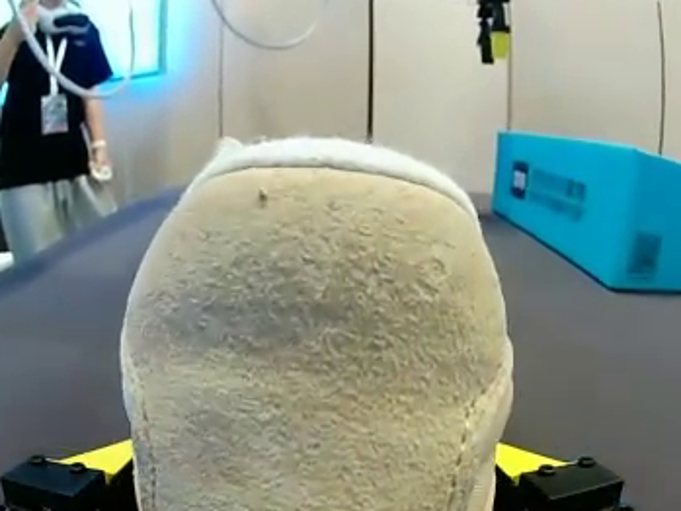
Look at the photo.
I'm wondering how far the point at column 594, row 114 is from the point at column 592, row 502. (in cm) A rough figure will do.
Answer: Going straight from the point at column 592, row 502 to the point at column 594, row 114 covers 207 cm.
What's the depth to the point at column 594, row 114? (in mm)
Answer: From the lens, the point at column 594, row 114 is about 1605 mm away.
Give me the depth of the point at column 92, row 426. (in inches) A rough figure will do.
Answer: From the viewpoint of this photo, the point at column 92, row 426 is 6 in away.
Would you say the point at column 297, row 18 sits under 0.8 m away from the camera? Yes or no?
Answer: No.
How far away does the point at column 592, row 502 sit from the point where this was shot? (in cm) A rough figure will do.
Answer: The distance from the camera to the point at column 592, row 502 is 6 cm.
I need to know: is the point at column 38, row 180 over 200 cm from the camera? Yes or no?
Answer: No.
